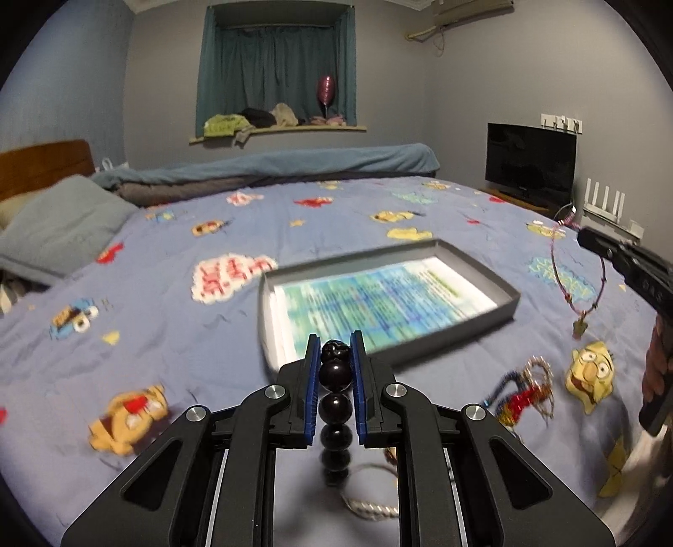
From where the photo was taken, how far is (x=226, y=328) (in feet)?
0.962

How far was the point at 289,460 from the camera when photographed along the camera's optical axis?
0.506 ft

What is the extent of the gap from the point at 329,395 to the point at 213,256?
0.448 metres

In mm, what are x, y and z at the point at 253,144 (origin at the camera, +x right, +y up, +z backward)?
(-730, 1172, -1980)

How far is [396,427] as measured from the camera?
6.2cm

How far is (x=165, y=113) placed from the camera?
5.046 feet

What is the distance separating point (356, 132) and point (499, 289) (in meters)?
2.367

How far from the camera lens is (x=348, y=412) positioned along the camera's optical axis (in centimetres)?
9.8

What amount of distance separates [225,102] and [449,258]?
2.758 m

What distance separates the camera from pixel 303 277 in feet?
1.234

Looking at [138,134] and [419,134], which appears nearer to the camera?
[138,134]

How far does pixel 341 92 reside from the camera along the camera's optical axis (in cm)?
211.6

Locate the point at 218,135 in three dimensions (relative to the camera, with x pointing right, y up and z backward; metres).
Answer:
(-0.992, 1.201, -1.786)

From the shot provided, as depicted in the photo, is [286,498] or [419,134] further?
[419,134]

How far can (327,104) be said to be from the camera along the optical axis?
2394 mm

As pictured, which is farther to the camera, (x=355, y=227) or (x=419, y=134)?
(x=419, y=134)

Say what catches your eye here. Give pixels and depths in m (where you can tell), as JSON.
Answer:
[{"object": "shallow grey box", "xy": [496, 290], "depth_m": 0.303}, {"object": "dark bead bracelet", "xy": [335, 404]}, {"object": "blue cartoon-print bedspread", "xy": [168, 261], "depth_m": 0.456}]

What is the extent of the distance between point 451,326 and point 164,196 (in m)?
1.195
